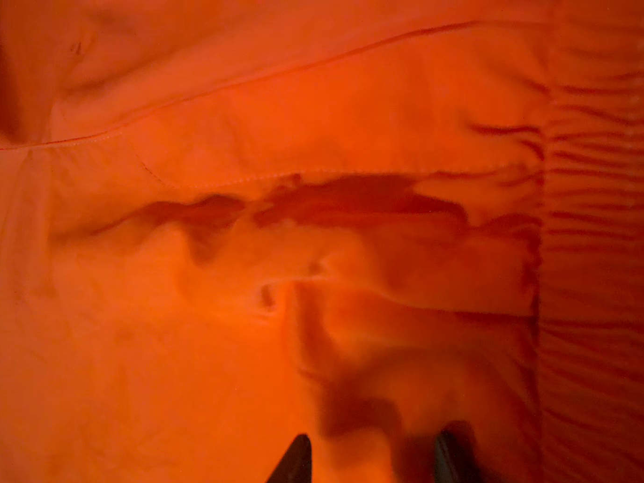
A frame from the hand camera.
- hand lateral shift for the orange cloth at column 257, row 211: 3 centimetres left
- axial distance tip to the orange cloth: 4 centimetres
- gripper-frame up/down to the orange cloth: 6 centimetres up
